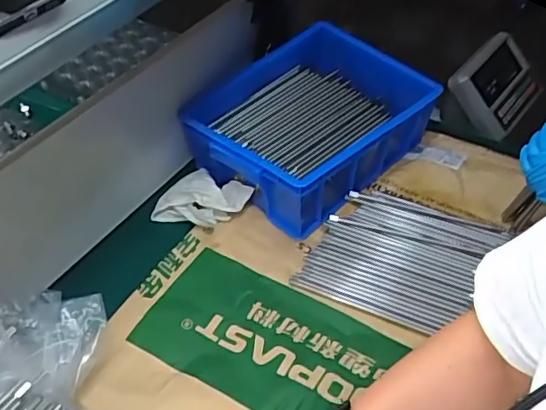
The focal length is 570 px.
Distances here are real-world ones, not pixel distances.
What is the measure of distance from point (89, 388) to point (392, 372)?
420 mm

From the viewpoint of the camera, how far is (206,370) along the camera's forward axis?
71.7 centimetres

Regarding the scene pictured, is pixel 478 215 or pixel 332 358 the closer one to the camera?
pixel 332 358

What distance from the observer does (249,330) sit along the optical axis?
76.1 centimetres

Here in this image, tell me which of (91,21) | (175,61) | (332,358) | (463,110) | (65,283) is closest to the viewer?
(91,21)

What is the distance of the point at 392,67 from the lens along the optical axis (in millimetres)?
960

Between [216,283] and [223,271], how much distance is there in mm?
24

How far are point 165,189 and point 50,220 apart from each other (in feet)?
0.619

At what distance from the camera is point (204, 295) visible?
0.803 m

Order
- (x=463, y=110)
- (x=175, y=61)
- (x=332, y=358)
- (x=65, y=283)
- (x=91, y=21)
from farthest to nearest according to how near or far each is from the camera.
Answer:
(x=463, y=110)
(x=175, y=61)
(x=65, y=283)
(x=332, y=358)
(x=91, y=21)

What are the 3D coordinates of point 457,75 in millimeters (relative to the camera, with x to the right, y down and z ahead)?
(406, -285, 1245)

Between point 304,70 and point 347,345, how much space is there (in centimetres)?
49.4

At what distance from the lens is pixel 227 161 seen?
2.904 feet

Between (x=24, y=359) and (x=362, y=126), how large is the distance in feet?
1.924

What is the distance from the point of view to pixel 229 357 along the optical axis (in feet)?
2.414

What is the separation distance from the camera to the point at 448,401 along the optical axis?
0.426 metres

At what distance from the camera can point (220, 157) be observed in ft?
2.934

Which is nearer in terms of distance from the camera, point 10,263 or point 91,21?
point 91,21

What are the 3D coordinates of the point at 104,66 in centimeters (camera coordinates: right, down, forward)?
(-34.6, -28.5, 116.3)

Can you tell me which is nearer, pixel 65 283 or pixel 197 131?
pixel 65 283

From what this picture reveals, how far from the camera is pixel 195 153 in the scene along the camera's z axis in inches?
38.03

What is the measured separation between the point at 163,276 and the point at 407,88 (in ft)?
1.631

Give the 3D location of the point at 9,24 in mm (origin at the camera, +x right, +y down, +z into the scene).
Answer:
(-203, -139, 436)
